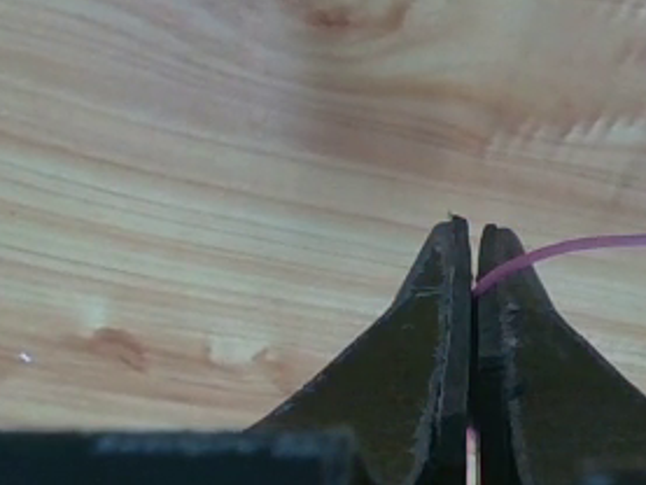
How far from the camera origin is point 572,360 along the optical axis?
0.094 m

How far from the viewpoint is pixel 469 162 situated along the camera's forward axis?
0.548 feet

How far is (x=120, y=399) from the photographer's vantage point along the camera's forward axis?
0.669ft

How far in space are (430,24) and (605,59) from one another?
2.8cm

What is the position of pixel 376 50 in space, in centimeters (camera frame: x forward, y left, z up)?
(15.7, -0.9, 3.0)

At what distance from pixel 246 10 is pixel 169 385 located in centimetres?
7.8

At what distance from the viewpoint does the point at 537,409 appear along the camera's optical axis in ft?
0.271

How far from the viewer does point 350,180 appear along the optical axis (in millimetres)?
171

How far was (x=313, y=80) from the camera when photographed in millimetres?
162

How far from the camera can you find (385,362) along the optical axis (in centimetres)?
9.5

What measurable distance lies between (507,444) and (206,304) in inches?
4.69

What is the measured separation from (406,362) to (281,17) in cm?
7.8

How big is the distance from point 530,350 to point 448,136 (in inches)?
2.92

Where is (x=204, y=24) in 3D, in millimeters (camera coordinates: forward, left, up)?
(158, 18, 34)

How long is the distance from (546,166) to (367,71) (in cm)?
3.4

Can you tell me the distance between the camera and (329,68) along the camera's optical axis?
0.160m

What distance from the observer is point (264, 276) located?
0.184m

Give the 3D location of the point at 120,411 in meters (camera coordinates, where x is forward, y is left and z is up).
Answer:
(0.205, 0.037, -0.032)
